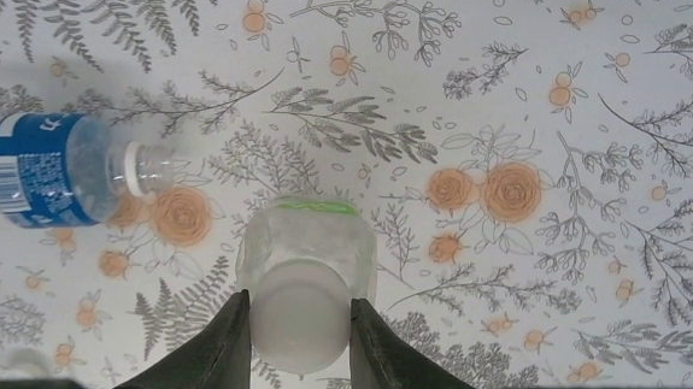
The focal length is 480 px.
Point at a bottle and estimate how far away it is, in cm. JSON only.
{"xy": [33, 171], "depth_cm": 24.3}
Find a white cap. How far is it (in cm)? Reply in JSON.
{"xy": [300, 306], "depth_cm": 14.2}
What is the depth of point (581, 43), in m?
0.289
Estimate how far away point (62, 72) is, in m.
0.292
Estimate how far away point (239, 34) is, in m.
0.288
